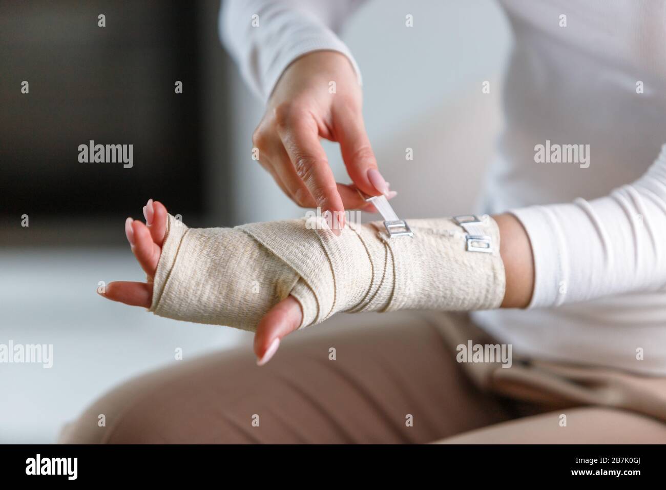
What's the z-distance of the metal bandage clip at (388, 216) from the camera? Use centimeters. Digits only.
60.5
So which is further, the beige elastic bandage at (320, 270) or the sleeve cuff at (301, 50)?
sleeve cuff
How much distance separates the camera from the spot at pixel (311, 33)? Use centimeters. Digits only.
69.0
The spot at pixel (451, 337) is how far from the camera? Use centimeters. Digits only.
76.2
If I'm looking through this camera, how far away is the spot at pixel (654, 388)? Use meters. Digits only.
0.636
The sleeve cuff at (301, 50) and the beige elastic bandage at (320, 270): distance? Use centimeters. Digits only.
21.6
